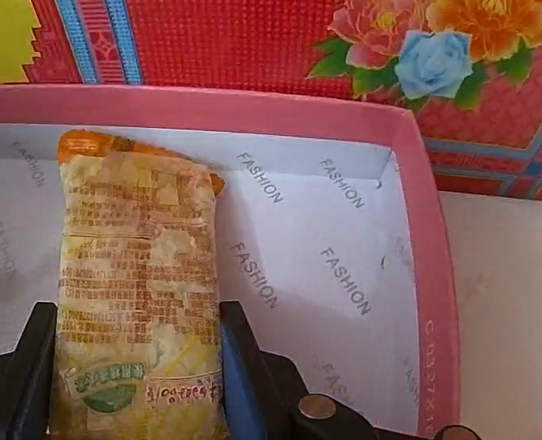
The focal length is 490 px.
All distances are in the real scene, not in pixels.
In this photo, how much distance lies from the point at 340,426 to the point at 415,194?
0.070 meters

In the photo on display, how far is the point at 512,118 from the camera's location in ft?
0.447

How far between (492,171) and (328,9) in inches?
3.44

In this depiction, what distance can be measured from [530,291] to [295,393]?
101mm

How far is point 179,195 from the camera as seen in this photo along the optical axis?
12.6 centimetres

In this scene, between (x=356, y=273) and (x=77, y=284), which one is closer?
(x=77, y=284)

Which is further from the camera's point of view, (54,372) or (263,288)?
(263,288)

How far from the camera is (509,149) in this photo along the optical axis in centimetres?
14.8

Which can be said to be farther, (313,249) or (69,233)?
(313,249)

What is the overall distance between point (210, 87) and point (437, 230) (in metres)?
0.072

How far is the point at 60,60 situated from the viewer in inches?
4.84

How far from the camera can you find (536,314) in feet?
0.461

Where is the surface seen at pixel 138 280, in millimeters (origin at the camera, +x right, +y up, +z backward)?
(-30, -14, -108)

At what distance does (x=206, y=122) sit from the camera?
13.9cm

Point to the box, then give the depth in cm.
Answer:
(140,106), 13.4 cm

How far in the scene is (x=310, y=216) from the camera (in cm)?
14.7

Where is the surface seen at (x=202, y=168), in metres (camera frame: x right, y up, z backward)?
(-0.019, 0.014, -0.136)

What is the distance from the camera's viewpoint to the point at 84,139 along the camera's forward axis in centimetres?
13.3
